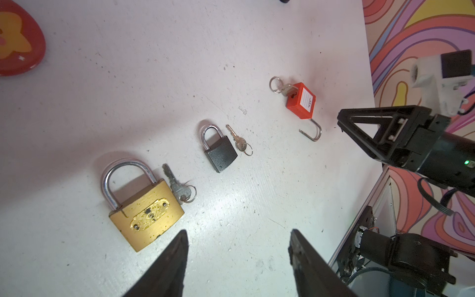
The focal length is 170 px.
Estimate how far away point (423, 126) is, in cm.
19.6
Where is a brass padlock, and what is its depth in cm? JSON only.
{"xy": [147, 213], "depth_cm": 14.4}
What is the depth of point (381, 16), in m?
0.466
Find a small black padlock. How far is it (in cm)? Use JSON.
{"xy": [221, 154], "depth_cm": 19.1}
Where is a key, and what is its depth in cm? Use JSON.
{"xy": [182, 191], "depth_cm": 17.5}
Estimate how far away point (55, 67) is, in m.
0.123
